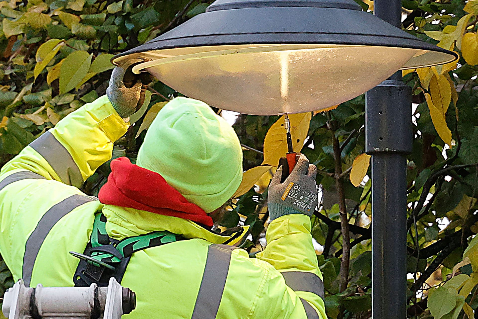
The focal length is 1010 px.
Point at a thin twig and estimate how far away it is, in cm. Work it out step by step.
Position in the image: (342, 214)
Edge pixels: (328, 124), (345, 288)
Span in the image = sqrt((345 - 328)**2 + (288 - 124)**2) = 165 px
Actual span ~ 48.8 cm
Distance = focal length * actual span / span in the image = 1010 * 48.8 / 165 = 298.7 cm
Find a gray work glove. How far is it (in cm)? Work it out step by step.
Position in the image: (293, 191)
Edge pixels: (271, 220), (313, 164)
Span in the image = sqrt((313 - 271)**2 + (220 - 164)**2) = 70 px
Actual span ~ 15.4 cm
Distance = focal length * actual span / span in the image = 1010 * 15.4 / 70 = 222.2 cm
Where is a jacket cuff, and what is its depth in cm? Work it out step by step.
Position in the image: (107, 118)
Edge pixels: (93, 101), (122, 135)
Span in the image = sqrt((122 - 93)**2 + (135 - 101)**2) = 45 px
Actual span ~ 10.6 cm
Distance = focal length * actual span / span in the image = 1010 * 10.6 / 45 = 237.9 cm
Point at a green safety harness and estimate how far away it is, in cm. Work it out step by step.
Position in the image: (113, 254)
Edge pixels: (74, 273), (178, 235)
Span in the image = sqrt((178 - 74)**2 + (273 - 235)**2) = 111 px
Actual span ~ 21.5 cm
Distance = focal length * actual span / span in the image = 1010 * 21.5 / 111 = 195.6 cm
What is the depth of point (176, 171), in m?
2.023
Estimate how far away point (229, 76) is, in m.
1.966
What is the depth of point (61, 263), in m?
2.020
